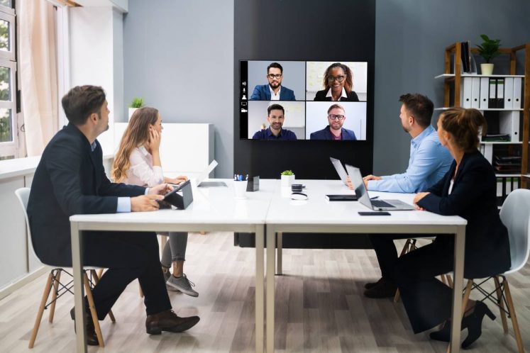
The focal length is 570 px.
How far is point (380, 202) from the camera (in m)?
3.062
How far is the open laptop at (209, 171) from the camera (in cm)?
394.1
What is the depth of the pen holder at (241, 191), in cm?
336.5
